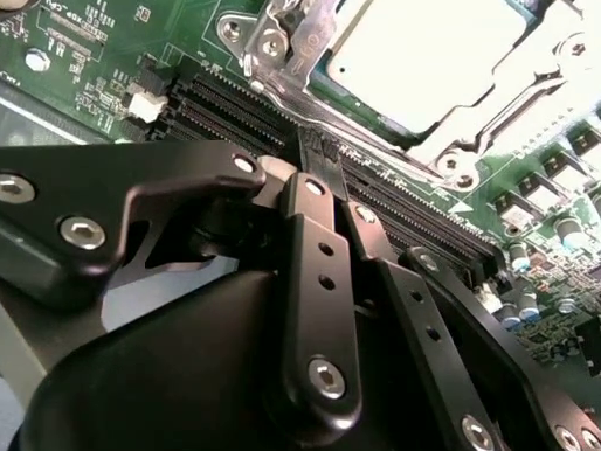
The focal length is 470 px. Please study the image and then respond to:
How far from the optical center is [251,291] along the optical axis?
8.8 cm

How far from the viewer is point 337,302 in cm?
8.6

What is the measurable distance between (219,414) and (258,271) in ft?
0.119

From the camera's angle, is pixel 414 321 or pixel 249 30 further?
pixel 249 30

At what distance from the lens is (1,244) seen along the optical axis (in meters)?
0.066

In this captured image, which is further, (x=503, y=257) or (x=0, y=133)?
(x=503, y=257)

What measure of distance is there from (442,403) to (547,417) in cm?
3.2

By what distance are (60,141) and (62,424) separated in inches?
5.49

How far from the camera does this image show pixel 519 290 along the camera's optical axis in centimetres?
20.8

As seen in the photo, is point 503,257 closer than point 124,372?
No

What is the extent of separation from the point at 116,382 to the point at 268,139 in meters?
0.120

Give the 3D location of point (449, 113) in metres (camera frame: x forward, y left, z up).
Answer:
(0.148, -0.046, 0.035)

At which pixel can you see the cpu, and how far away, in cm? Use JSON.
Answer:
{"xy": [428, 44], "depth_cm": 13.3}

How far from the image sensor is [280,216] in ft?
0.380

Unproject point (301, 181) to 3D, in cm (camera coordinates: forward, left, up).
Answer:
(12.6, 0.0, 1.2)

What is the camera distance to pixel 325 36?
0.442 ft

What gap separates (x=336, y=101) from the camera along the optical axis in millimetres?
153

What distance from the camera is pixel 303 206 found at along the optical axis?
116 mm
